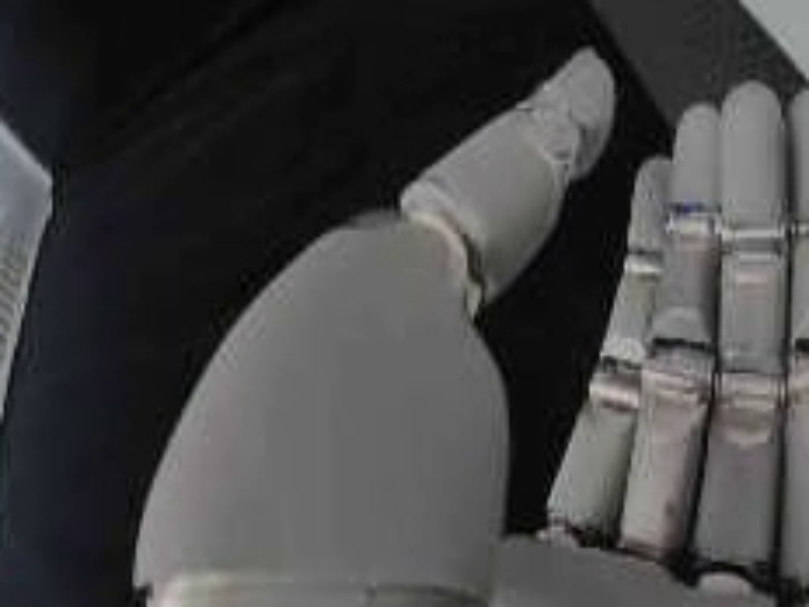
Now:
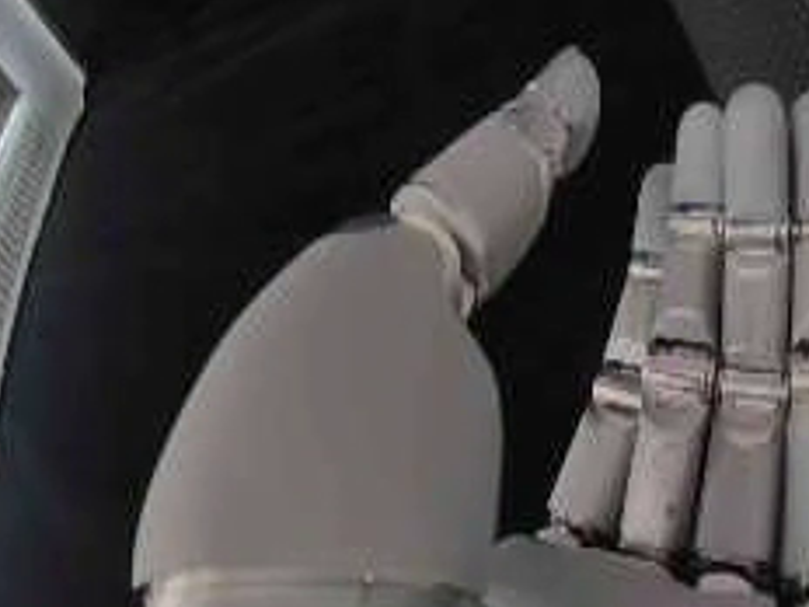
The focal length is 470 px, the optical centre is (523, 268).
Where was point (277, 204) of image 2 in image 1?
[248, 276]
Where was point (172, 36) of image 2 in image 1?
[133, 127]
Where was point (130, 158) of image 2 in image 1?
[102, 251]
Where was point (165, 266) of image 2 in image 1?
[144, 353]
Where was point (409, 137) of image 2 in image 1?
[370, 192]
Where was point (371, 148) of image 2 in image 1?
[334, 208]
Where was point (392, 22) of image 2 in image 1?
[344, 84]
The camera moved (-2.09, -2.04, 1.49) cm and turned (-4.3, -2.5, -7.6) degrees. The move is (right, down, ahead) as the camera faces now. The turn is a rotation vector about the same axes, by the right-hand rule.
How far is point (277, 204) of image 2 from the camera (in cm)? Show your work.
Same point in image 1: (248, 276)
Lens distortion: too large to triangulate
Depth ≈ 85.9 cm
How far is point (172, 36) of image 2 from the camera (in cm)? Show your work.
Same point in image 1: (133, 127)
Lens distortion: too large to triangulate
Depth ≈ 114.6 cm
